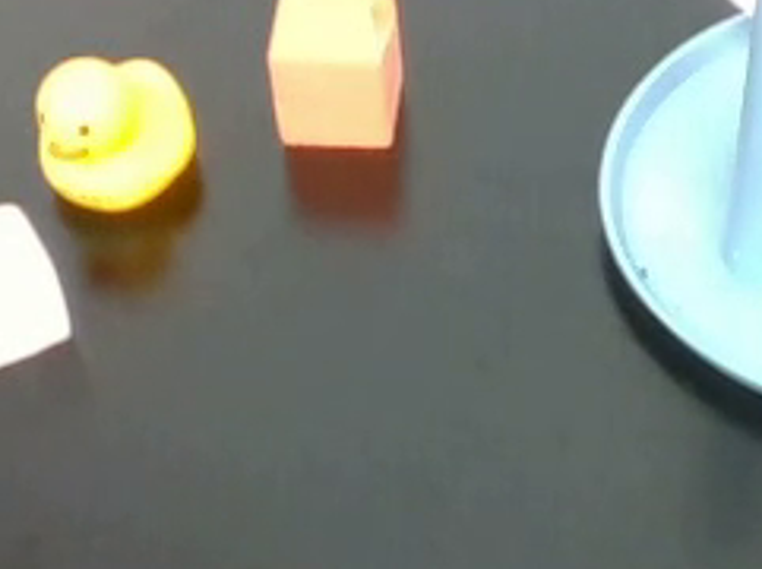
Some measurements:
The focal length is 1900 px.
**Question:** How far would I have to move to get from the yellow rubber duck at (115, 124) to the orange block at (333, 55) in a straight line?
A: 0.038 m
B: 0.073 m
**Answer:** B

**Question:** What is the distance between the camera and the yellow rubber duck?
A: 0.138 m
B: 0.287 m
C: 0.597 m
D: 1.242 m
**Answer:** C

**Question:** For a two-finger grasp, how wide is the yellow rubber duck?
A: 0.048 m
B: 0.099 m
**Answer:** A

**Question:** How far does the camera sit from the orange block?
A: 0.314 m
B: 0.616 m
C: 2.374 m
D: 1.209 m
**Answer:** B

